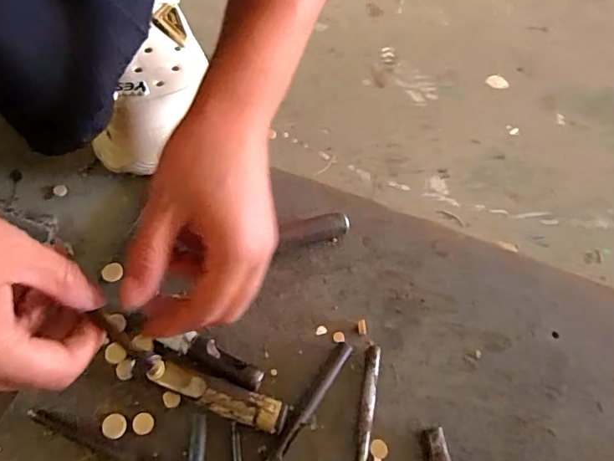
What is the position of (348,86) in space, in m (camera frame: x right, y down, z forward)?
(0.037, -0.137, 0.469)

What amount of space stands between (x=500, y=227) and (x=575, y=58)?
0.243 metres

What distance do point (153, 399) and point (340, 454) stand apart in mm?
113

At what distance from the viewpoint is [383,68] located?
489 mm

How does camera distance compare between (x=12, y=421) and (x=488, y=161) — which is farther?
(x=488, y=161)

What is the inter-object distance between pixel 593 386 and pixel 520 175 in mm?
174

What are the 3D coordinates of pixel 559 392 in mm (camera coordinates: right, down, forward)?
(153, 98, 334)

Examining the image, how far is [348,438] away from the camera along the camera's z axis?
303 mm

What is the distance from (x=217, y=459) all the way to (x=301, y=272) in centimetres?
13.0

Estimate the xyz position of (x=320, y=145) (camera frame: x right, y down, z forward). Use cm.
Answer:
(1.0, -7.5, 42.8)

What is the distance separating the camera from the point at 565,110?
488 mm

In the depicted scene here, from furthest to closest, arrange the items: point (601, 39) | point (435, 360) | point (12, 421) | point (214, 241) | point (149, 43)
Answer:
point (601, 39) → point (149, 43) → point (435, 360) → point (12, 421) → point (214, 241)

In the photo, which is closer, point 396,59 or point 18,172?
point 18,172

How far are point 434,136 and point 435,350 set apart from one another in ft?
0.653

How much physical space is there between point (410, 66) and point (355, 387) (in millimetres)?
324

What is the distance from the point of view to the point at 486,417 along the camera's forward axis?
0.321 m

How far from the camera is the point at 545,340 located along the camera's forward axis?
35.3 cm

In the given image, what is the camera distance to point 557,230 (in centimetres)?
41.0

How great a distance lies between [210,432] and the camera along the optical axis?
0.289 metres

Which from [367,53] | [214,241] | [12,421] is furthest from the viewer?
[367,53]

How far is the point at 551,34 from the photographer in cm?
54.3

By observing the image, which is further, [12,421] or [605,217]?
[605,217]

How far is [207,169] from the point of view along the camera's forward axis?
0.789ft
